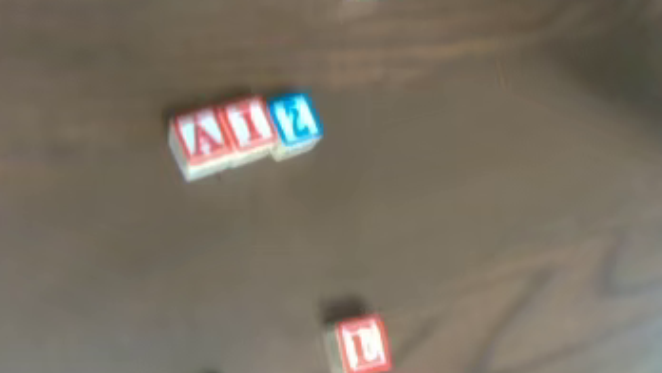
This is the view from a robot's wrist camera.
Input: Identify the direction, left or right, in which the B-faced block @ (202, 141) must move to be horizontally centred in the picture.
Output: Right
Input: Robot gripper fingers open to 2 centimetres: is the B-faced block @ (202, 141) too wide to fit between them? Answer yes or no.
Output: Yes
